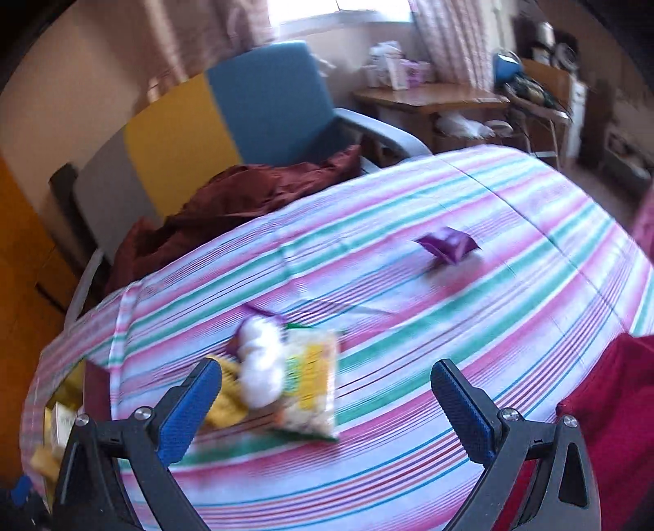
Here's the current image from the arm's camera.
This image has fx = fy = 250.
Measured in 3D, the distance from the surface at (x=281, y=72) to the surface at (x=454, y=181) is 0.72m.
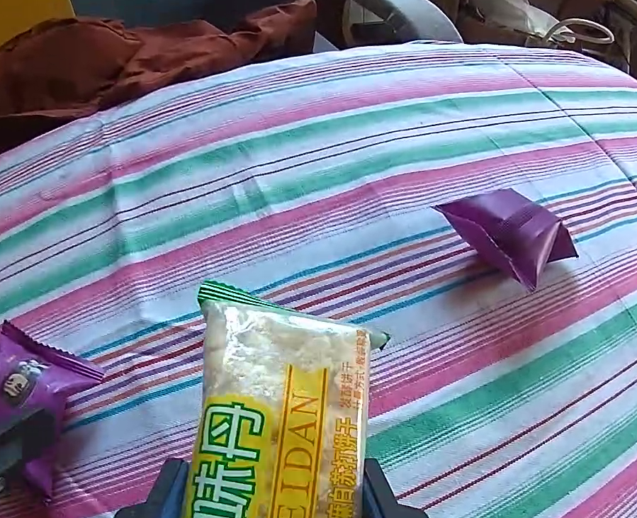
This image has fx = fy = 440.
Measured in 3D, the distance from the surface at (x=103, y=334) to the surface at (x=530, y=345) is 0.19m.
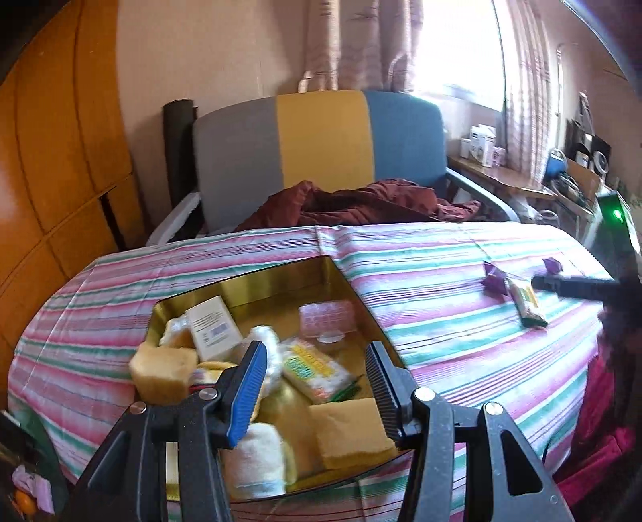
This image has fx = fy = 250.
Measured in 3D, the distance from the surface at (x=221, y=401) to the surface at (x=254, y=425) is 0.13m.
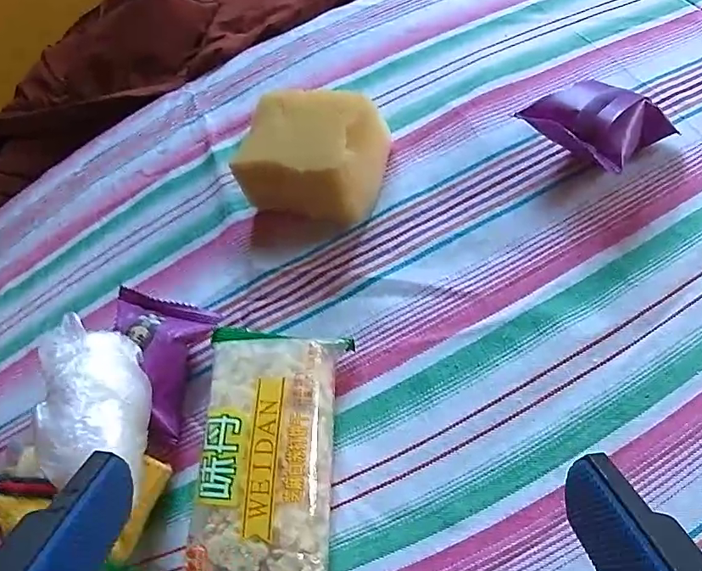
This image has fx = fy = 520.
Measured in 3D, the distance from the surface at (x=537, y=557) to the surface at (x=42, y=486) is 0.18m.
